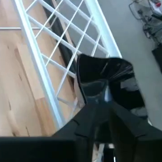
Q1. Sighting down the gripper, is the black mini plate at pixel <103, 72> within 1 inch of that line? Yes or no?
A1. yes

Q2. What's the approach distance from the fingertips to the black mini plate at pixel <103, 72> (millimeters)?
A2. 45 millimeters forward.

